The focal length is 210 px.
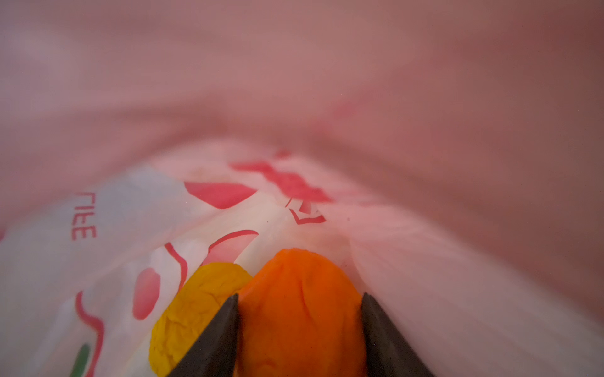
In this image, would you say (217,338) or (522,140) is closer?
(217,338)

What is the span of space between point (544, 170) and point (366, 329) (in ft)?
0.34

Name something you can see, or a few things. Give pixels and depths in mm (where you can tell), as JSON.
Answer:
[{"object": "yellow fruit", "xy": [192, 310]}, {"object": "orange fruit", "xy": [300, 329], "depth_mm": 75}]

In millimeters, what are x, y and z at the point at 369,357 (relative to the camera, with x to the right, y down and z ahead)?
(26, 61, 80)

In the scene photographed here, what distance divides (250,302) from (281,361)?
0.02 metres

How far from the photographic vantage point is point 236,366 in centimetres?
7.8

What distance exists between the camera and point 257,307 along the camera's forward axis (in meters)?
0.08

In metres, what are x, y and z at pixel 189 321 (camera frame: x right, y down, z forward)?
(-0.057, 0.065, 0.107)

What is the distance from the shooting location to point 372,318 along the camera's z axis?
0.260 feet

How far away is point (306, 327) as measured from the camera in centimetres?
7.5

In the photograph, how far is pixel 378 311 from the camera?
0.268 feet

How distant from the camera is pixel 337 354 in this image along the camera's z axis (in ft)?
0.24

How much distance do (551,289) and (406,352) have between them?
0.227ft

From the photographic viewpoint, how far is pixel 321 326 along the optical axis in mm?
75

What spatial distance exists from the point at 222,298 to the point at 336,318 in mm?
63

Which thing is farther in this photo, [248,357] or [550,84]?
[550,84]

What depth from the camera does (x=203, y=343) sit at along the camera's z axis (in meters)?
0.07
